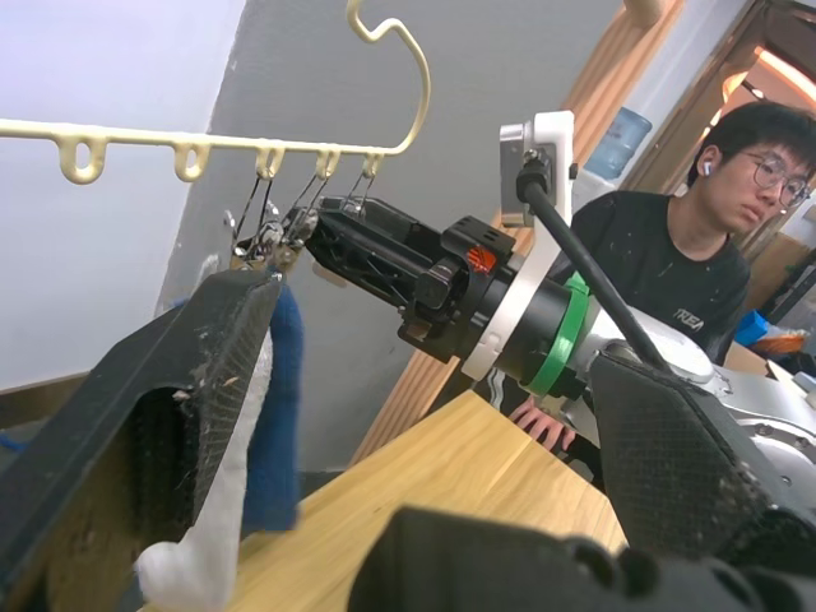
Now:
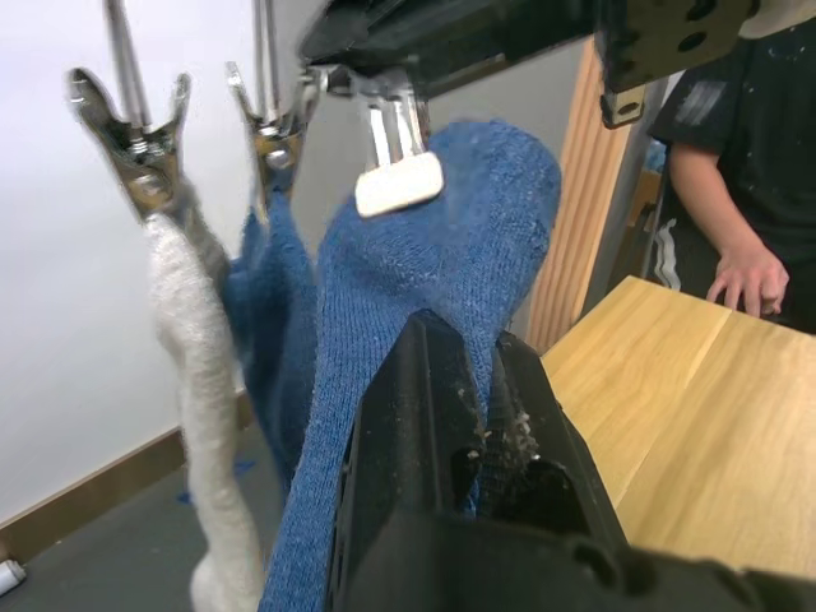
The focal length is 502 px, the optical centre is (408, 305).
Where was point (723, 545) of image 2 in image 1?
out of view
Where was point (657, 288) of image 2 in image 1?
[486, 406]
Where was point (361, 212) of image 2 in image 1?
moved
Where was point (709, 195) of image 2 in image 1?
hidden
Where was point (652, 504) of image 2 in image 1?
hidden
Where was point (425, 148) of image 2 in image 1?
moved
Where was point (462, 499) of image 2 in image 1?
on the gripper
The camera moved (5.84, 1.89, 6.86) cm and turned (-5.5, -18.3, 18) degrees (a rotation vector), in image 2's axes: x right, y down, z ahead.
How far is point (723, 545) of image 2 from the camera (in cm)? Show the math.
Same point in image 1: out of view, so can't triangulate
Depth ≈ 24.5 cm
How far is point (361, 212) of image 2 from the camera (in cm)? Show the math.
Same point in image 1: it moved, so can't triangulate
Depth ≈ 11.6 cm
